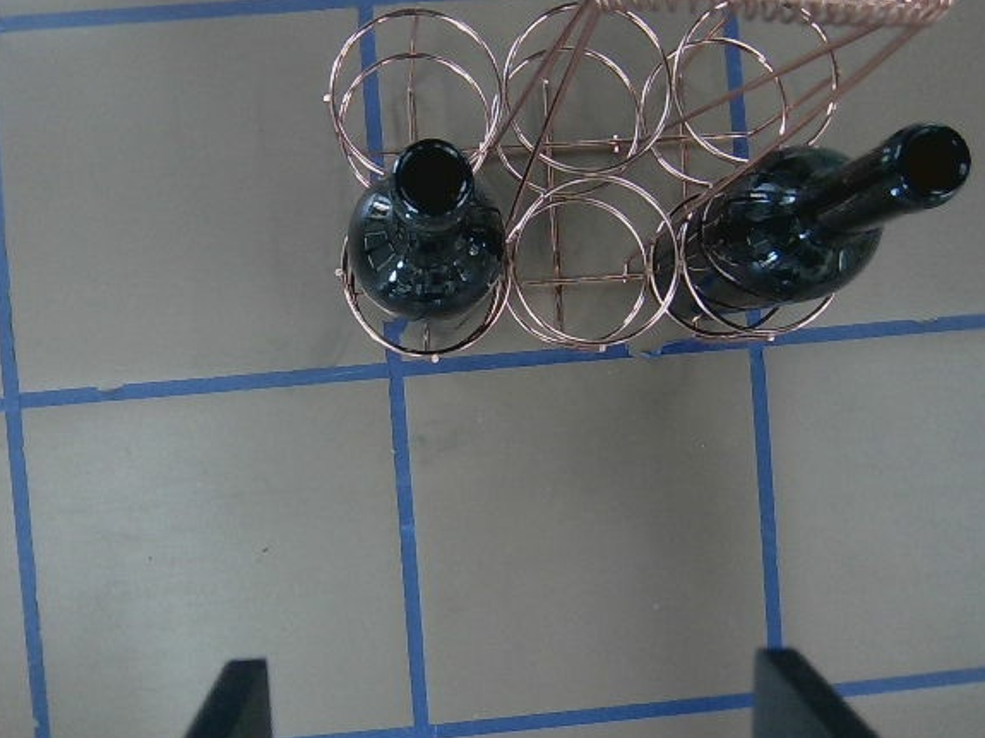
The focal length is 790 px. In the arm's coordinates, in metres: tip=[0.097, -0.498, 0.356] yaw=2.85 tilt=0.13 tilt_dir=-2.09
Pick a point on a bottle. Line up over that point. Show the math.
Bottle: pixel (427, 228)
Going straight down, the gripper lands at: (453, 484)
Gap right in the image ≈ -0.015 m
Gap up in the image ≈ 0.111 m
Image right, in the arm's axes = (cos(yaw), sin(yaw)) = (cos(2.85), sin(2.85)) = (-0.958, 0.287)
Image up, in the arm's axes = (-sin(yaw), cos(yaw)) = (-0.287, -0.958)
Move = gap right * image right + gap up * image up = -0.015 * (-0.958, 0.287) + 0.111 * (-0.287, -0.958) = (-0.017, -0.111) m
New position = tip + move = (0.097, -0.498) + (-0.017, -0.111) = (0.080, -0.609) m
Length of the move = sqrt((-0.017)^2 + (-0.111)^2) = 0.112 m
Lined up before the move (within 0.02 m)? 0.112 >= 0.02, so no
